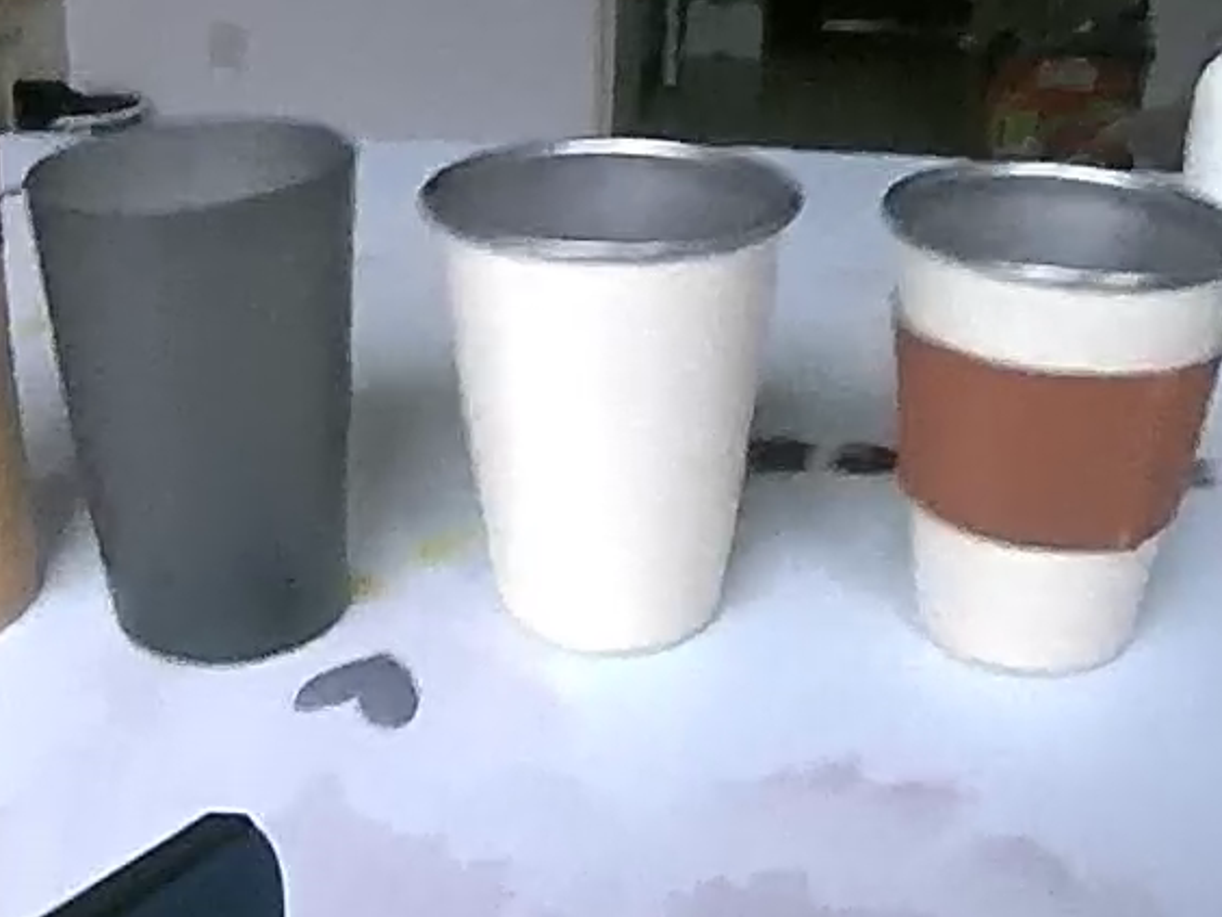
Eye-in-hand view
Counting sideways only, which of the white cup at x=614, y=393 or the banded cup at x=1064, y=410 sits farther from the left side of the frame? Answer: the banded cup
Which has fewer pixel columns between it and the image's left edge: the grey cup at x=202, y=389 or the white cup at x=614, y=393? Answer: the grey cup
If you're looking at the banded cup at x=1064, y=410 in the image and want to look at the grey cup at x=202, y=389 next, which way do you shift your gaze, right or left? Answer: left
